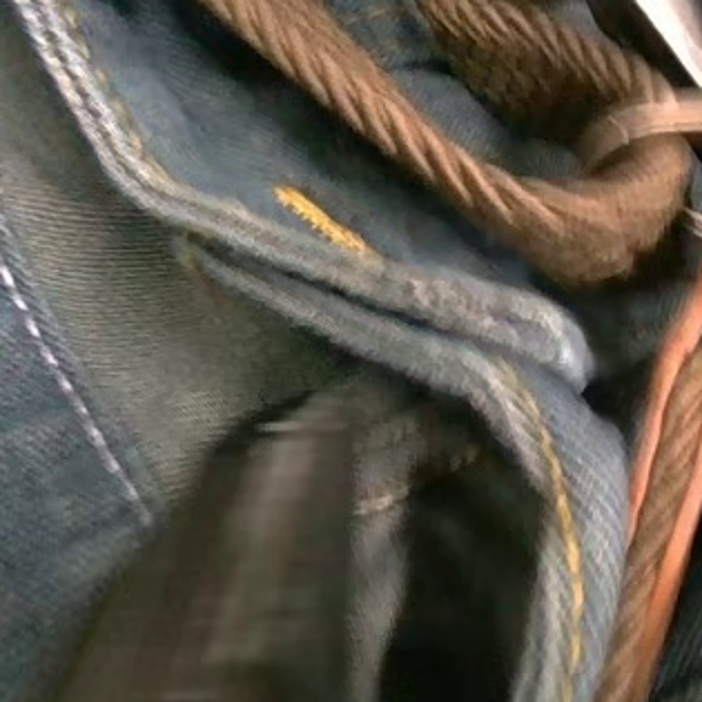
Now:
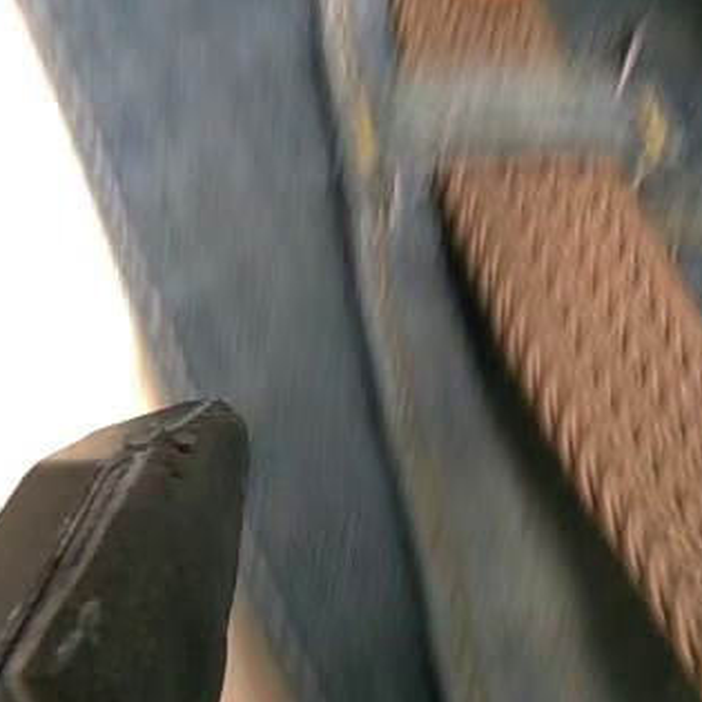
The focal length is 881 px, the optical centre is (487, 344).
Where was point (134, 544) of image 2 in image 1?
on the gripper
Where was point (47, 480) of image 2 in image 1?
on the gripper
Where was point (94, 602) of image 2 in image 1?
on the gripper
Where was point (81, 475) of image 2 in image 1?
on the gripper
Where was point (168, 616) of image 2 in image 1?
on the gripper
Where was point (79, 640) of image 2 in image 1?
on the gripper
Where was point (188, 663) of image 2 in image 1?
on the gripper
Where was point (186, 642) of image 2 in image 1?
on the gripper
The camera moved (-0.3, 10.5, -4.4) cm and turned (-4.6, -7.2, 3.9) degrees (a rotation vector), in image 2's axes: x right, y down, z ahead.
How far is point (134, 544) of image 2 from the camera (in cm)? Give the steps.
Same point in image 1: it moves with the camera, so can't triangulate
Estimated depth ~ 6.9 cm
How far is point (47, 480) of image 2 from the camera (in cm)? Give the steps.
Same point in image 1: it moves with the camera, so can't triangulate
Estimated depth ~ 7.0 cm
